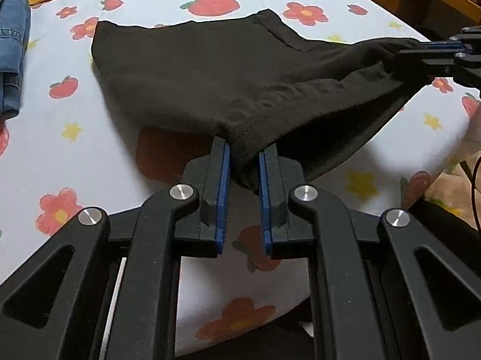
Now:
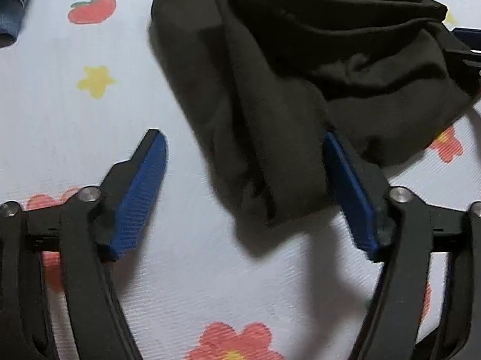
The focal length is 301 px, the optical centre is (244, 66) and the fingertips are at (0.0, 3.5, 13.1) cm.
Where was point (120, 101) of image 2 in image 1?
[88, 140]
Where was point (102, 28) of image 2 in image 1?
[71, 99]
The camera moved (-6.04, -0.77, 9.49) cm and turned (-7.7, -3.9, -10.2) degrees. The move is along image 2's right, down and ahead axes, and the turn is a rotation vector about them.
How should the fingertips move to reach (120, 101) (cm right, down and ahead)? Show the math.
In image 1: (88, 140)
Lens distortion: too large to triangulate
Depth ≈ 13.1 cm
Right of the camera ≈ -5.8 cm
Down from the camera ≈ 1.6 cm
From the fingertips = (right, down, depth) - fingertips = (-5.8, 1.6, 13.1) - (0.0, 3.5, 13.1) = (-5.8, -1.9, 0.0) cm
If I closed now, would that point be between the fingertips? no
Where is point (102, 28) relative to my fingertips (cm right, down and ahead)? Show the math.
In image 1: (71, 99)
Lens distortion: too large to triangulate
Depth ≈ 16.1 cm
Right of the camera ≈ -8.3 cm
Down from the camera ≈ -2.3 cm
From the fingertips = (right, down, depth) - fingertips = (-8.3, -2.3, 16.1) - (0.0, 3.5, 13.1) = (-8.3, -5.8, 3.0) cm
If I closed now, would that point be between the fingertips? no
